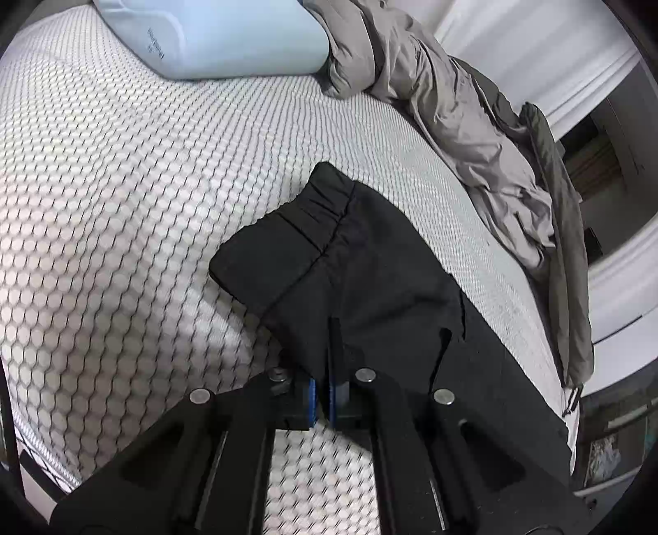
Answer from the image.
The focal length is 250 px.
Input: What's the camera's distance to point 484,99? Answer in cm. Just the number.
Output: 63.1
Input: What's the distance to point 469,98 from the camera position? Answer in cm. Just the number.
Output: 58.7
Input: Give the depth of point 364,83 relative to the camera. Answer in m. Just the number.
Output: 0.422
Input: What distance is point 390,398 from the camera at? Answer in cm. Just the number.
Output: 6.7
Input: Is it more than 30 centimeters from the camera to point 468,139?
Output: yes
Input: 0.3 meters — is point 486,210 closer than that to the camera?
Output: no
